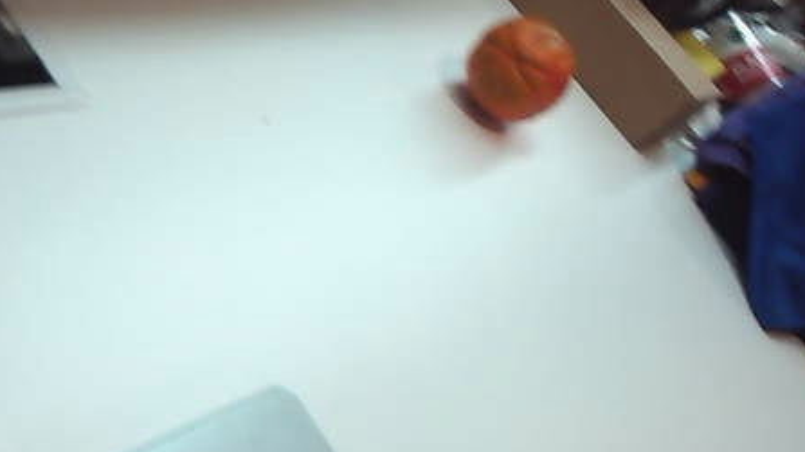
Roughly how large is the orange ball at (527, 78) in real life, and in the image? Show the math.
Actual size ≈ 7.3 cm
Opposite edges: (484, 35), (554, 105)
Size in pixels = sqrt((554 - 484)^2 + (105 - 35)^2) = 99 px
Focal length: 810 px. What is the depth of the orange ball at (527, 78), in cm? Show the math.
Depth = focal length * actual size / size in pixels = 810 * 7.3 / 99 = 59.7 cm
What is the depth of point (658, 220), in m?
0.692
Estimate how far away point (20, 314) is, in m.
0.334
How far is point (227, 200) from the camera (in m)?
0.434
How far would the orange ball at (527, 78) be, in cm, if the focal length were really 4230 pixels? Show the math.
Depth = focal length * actual size / size in pixels = 4230 * 7.3 / 99 = 311.9 cm
